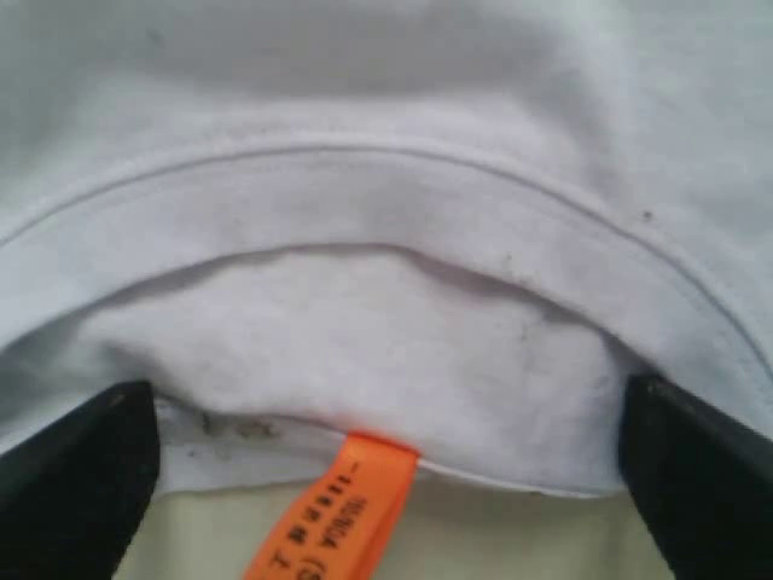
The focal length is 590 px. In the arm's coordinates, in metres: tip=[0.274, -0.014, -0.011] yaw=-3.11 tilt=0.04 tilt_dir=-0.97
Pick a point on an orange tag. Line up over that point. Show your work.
Orange tag: at (332, 514)
Going straight down, the gripper lands at: (392, 421)
Offset right in the image ≈ -0.009 m
Offset up in the image ≈ 0.000 m
Image right, in the arm's axes = (cos(yaw), sin(yaw)) = (cos(-3.11), sin(-3.11)) = (-1.000, -0.032)
Image up, in the arm's axes = (-sin(yaw), cos(yaw)) = (0.032, -1.000)
Move = offset right · image right + offset up · image up = -0.009 · (-1.000, -0.032) + 0.000 · (0.032, -1.000) = (0.009, 0.000) m
Goal = tip + move = (0.274, -0.014) + (0.009, 0.000) = (0.283, -0.014) m
Length of the move = √(0.009² + 0.000²) = 0.009 m
Lined up already (within 0.02 m)? 0.009 < 0.02, so yes
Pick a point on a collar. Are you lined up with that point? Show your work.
Collar: at (364, 195)
Going straight down, the gripper lands at: (392, 421)
Offset right in the image ≈ -0.006 m
Offset up in the image ≈ 0.044 m
Image right, in the arm's axes = (cos(yaw), sin(yaw)) = (cos(-3.11), sin(-3.11)) = (-1.000, -0.032)
Image up, in the arm's axes = (-sin(yaw), cos(yaw)) = (0.032, -1.000)
Move = offset right · image right + offset up · image up = -0.006 · (-1.000, -0.032) + 0.044 · (0.032, -1.000) = (0.007, -0.044) m
Goal = tip + move = (0.274, -0.014) + (0.007, -0.044) = (0.281, -0.058) m
Length of the move = √(0.007² + (-0.044)²) = 0.045 m
Lined up (within 0.02 m)? 0.045 ≥ 0.02, so no
